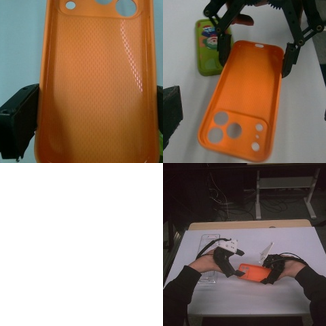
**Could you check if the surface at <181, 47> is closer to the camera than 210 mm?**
no

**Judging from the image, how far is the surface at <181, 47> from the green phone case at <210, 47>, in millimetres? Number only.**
64

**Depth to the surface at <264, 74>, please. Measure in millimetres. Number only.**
189

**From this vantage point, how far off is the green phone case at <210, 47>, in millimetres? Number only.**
293

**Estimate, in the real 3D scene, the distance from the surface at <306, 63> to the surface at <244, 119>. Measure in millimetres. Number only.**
205

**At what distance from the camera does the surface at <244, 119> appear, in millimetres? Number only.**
158

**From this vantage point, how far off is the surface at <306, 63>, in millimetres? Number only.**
300

